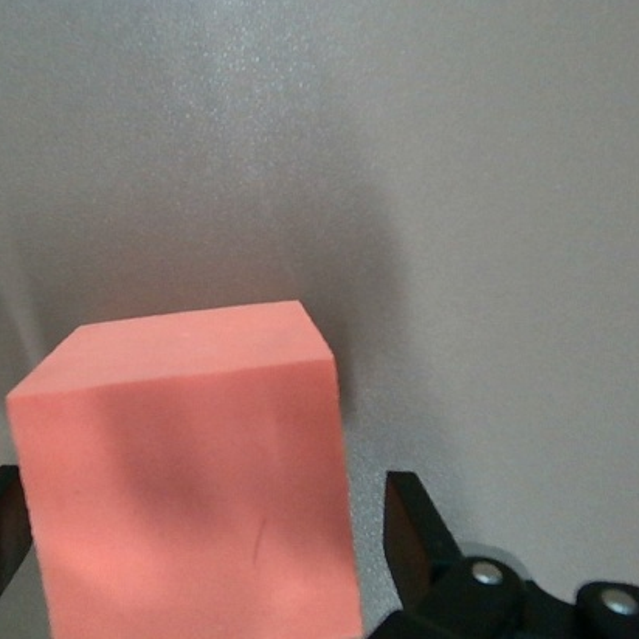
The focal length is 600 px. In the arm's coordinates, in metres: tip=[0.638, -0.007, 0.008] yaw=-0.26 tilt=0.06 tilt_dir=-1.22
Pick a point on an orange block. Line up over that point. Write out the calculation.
Orange block: at (177, 438)
Where the gripper would land: (209, 500)
Offset right in the picture: about -0.003 m
Offset up in the picture: about 0.039 m
Picture right, in the arm's axes = (cos(yaw), sin(yaw)) = (cos(-0.26), sin(-0.26)) = (0.966, -0.257)
Picture up, in the arm's axes = (-sin(yaw), cos(yaw)) = (0.257, 0.966)
Move = offset right * picture right + offset up * picture up = -0.003 * (0.966, -0.257) + 0.039 * (0.257, 0.966) = (0.007, 0.038) m
New position = tip + move = (0.638, -0.007) + (0.007, 0.038) = (0.645, 0.031) m
Length of the move = sqrt(0.007^2 + 0.038^2) = 0.039 m
Lined up already (within 0.02 m)? 0.039 >= 0.02, so no
